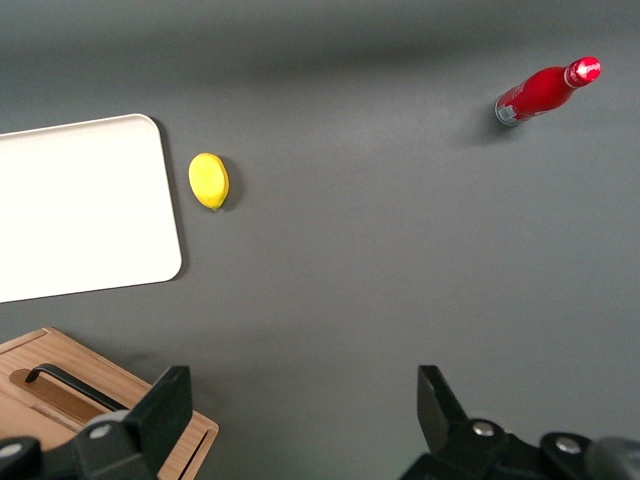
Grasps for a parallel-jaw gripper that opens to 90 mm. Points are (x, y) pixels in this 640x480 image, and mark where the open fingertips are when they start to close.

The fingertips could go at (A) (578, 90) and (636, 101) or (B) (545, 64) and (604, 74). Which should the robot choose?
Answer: B

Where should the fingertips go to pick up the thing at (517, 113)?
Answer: [[571, 108], [582, 45]]

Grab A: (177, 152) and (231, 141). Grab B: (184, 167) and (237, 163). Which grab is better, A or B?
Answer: B

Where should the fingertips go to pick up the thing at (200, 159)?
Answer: [[196, 199], [231, 163]]

